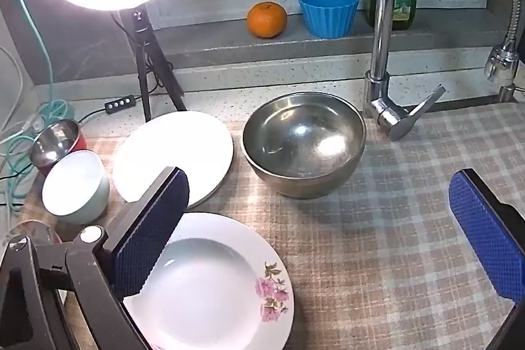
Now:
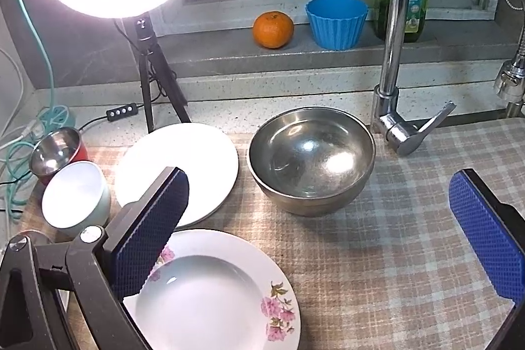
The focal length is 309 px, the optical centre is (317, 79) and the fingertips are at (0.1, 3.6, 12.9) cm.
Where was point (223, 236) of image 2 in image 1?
[219, 219]
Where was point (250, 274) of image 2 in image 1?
[245, 256]
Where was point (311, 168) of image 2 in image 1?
[305, 151]
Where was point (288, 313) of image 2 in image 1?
[282, 293]
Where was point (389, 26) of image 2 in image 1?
[377, 13]
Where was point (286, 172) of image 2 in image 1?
[280, 155]
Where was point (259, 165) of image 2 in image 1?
[252, 149]
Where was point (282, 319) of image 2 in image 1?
[276, 299]
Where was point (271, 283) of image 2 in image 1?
[265, 263]
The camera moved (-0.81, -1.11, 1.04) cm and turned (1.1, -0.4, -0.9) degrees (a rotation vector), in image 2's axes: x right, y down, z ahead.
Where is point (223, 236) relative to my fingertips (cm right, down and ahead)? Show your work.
In image 1: (219, 219)
Lens distortion: too large to triangulate
Depth by eye ≈ 29.3 cm
Right of the camera ≈ -10.3 cm
Down from the camera ≈ 17.1 cm
Offset = (right, down, depth) - fingertips = (-10.3, 17.1, 29.3) - (0.1, 3.6, 12.9) = (-10.4, 13.5, 16.4) cm
Is that point where the fingertips would close? no
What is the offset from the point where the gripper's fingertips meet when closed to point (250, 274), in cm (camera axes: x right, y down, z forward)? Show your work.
In image 1: (245, 256)
Lens distortion: too large to triangulate
Depth by eye ≈ 26.3 cm
Right of the camera ≈ -6.8 cm
Down from the camera ≈ 19.8 cm
Offset = (right, down, depth) - fingertips = (-6.8, 19.8, 26.3) - (0.1, 3.6, 12.9) = (-6.9, 16.2, 13.4) cm
Is that point where the fingertips would close? no
